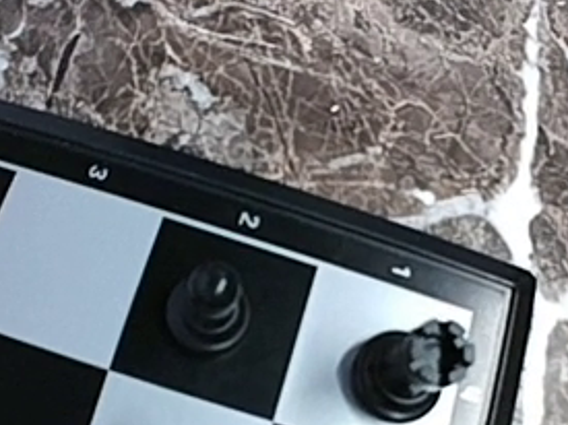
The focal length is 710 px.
Operator: Is it the spot at column 443, row 327 or the spot at column 521, row 399 that's farther from the camera?
Robot: The spot at column 521, row 399
Operator: camera to the spot at column 443, row 71 distance pls
Robot: 18.1 cm
Operator: Where along the depth axis is the spot at column 197, row 370, counting from the camera?
Robot: 12.6 cm
Operator: distance from camera to the spot at column 533, row 232?
Robot: 16.8 cm
Operator: Quick one: depth of the spot at column 409, row 221?
Robot: 16.3 cm
